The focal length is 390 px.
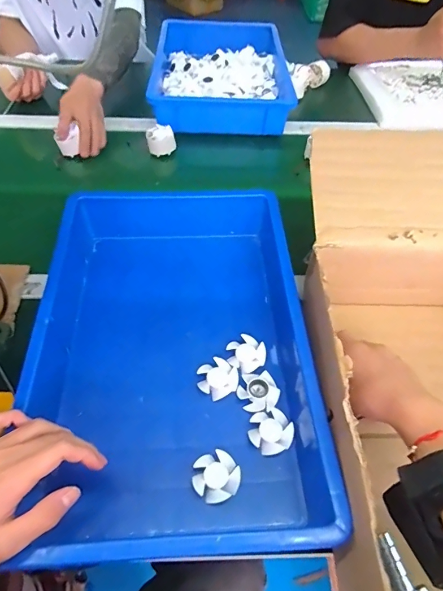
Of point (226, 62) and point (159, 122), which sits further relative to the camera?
point (226, 62)

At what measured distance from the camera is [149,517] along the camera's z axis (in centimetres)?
36.8

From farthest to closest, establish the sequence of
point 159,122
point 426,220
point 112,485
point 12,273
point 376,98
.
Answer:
point 376,98, point 159,122, point 12,273, point 426,220, point 112,485

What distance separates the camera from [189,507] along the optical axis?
37.2 centimetres

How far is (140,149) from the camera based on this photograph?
0.778m

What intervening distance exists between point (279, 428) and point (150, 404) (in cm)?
14.7

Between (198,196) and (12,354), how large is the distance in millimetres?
318

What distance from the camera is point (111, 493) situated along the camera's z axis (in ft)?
1.262

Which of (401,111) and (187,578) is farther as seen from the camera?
(401,111)

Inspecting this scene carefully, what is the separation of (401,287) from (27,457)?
0.449 meters

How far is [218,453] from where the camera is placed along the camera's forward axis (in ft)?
1.296

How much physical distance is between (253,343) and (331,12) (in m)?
0.909

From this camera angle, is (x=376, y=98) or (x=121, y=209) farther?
(x=376, y=98)

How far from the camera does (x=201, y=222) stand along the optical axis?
59.0cm

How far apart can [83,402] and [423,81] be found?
1017 mm

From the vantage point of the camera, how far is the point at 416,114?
83.5 centimetres

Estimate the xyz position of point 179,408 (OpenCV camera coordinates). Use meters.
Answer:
(-0.048, 0.128, 0.440)

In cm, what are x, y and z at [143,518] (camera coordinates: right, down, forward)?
(-7.3, 21.1, 36.8)

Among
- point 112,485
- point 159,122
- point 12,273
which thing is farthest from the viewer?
point 159,122

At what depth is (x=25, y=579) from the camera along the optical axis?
69.5 cm

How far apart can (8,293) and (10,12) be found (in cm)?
84.2

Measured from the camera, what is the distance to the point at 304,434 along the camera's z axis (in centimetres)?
40.8

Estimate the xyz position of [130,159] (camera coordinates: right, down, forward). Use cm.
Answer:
(-18.1, -27.1, 77.2)
